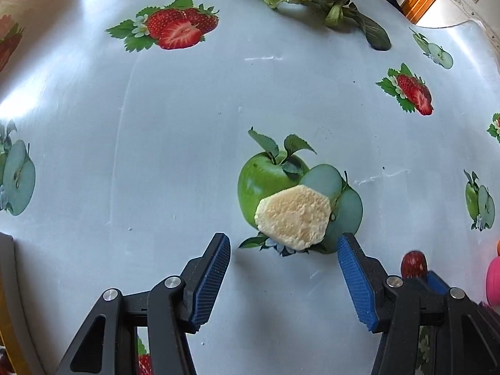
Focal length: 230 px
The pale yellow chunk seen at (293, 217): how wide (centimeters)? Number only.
3.6
